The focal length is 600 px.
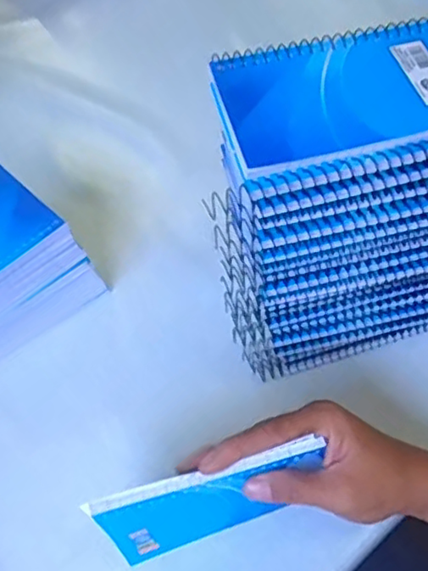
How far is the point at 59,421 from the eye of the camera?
17.23 inches

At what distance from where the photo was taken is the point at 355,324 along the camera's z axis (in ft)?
1.34

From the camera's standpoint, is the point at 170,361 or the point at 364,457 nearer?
the point at 364,457

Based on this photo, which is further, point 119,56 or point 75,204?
point 119,56

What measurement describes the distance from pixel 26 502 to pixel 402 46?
0.36 m

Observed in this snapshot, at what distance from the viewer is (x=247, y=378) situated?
430mm

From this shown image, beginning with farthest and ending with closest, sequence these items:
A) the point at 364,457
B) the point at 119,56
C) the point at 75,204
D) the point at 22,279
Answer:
1. the point at 119,56
2. the point at 75,204
3. the point at 22,279
4. the point at 364,457

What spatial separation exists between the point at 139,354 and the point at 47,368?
0.224ft

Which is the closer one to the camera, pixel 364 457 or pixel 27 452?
pixel 364 457

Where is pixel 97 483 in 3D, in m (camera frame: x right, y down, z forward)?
(-0.078, 0.133, 0.408)

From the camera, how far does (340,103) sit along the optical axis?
0.30 m

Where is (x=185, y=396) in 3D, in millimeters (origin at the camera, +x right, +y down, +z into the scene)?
(-20, 80, 434)

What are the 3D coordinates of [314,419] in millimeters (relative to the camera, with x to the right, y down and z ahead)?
(56, 75, 329)

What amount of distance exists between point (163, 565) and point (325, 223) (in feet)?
0.76

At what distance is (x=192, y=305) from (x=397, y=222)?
18.7 centimetres

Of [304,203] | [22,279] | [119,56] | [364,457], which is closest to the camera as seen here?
[304,203]

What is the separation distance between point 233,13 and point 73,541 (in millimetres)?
582

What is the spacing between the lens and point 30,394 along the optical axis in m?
0.45

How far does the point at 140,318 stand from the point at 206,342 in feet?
0.19

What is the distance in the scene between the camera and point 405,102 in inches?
11.95

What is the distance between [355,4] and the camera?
2.250ft

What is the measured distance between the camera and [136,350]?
1.506ft

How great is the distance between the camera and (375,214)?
31.7cm
